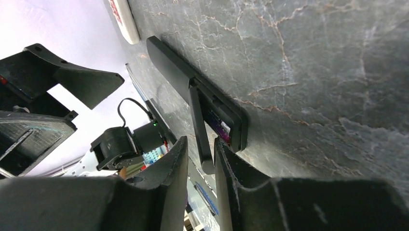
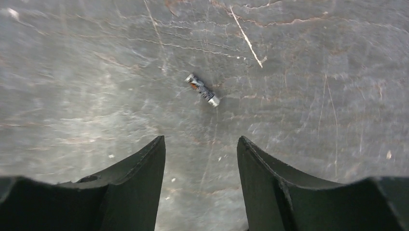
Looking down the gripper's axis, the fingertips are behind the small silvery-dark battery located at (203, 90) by 7 centimetres.
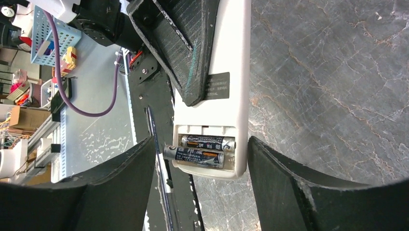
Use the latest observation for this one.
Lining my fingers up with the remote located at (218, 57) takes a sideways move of 1 centimetre right.
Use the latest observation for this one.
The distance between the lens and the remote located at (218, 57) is 13 centimetres.
